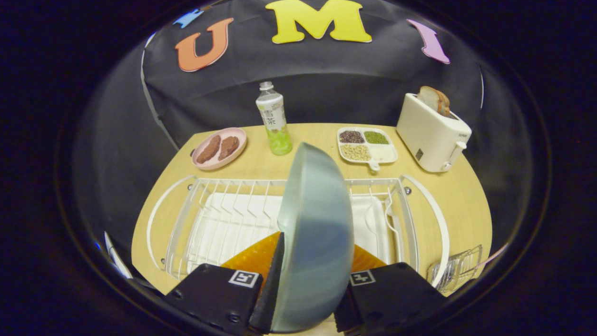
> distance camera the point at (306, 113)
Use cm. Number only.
60
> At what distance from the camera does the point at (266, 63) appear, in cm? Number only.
44
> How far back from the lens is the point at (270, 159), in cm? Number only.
44
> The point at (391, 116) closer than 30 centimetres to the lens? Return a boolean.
False
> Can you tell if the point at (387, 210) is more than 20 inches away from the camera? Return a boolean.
False
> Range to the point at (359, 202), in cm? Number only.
29
